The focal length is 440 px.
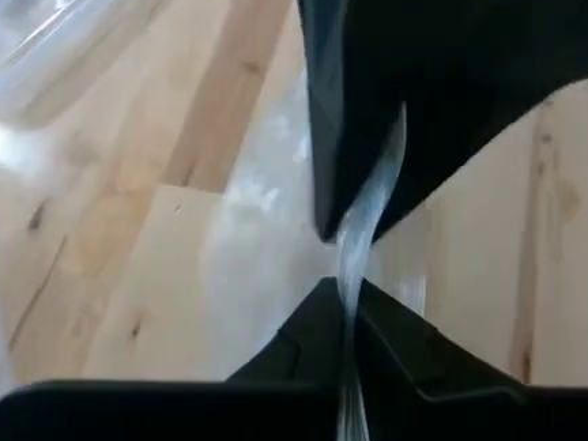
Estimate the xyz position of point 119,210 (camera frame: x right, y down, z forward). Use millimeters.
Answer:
(-108, -6, 272)

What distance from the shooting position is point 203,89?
11.94 inches

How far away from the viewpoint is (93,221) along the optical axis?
271 millimetres

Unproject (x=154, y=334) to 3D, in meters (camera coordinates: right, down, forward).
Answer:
(-0.075, 0.061, 0.238)

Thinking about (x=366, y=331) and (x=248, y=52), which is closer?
(x=366, y=331)

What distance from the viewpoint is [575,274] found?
225 mm

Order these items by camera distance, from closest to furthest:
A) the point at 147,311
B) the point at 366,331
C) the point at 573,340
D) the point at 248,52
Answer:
the point at 366,331 < the point at 573,340 < the point at 147,311 < the point at 248,52

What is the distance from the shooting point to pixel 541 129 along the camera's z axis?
261 mm

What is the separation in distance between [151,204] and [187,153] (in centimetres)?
4.0

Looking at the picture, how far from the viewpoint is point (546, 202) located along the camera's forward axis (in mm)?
242

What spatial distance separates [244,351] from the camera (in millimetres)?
229

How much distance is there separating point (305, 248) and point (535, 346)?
0.412 feet

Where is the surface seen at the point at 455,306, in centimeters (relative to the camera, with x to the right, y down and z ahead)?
(8.3, 4.4, 22.6)

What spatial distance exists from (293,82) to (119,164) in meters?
0.127

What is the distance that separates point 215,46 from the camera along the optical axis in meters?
0.318

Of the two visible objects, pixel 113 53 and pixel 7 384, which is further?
pixel 113 53

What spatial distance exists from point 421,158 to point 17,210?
278 millimetres

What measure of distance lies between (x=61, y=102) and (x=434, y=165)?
30.2 centimetres

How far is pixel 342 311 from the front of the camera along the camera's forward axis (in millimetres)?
84

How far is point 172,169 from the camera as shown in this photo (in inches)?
11.02

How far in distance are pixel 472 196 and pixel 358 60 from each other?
197 mm

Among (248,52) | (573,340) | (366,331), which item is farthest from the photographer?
(248,52)

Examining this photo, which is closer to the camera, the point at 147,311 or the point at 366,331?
the point at 366,331
